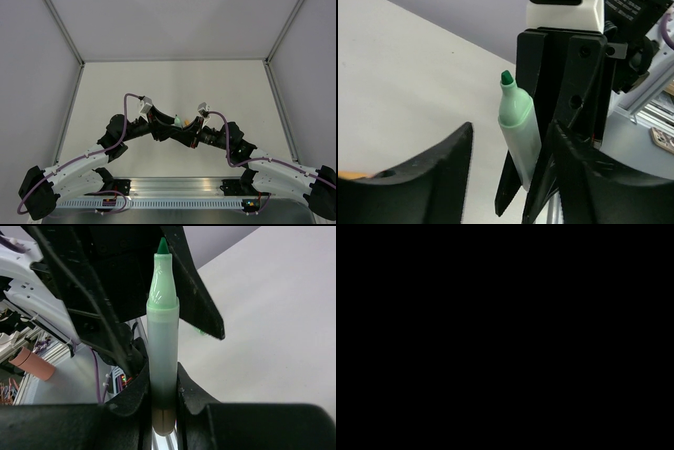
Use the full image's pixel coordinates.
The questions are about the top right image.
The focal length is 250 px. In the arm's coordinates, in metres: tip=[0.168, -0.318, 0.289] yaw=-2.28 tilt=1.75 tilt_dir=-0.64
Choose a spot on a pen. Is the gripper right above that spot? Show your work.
Pen: at (519, 133)
Spot straight below the gripper: (510, 127)
Offset right in the image ~ 0.000 m
Offset up in the image ~ -0.014 m
Image right, in the arm's axes = (cos(yaw), sin(yaw)) = (cos(-2.28), sin(-2.28)) = (-0.651, -0.759)
Image up, in the arm's axes = (-sin(yaw), cos(yaw)) = (0.759, -0.651)
Move = offset right * image right + offset up * image up = 0.000 * (-0.651, -0.759) + (-0.014) * (0.759, -0.651) = (-0.011, 0.009) m
Target = tip + move = (0.168, -0.318) + (-0.011, 0.009) = (0.157, -0.309) m
Distance to move = sqrt((-0.011)**2 + 0.009**2) = 0.014 m
Lined up (within 0.02 m)? 0.014 < 0.02, so yes
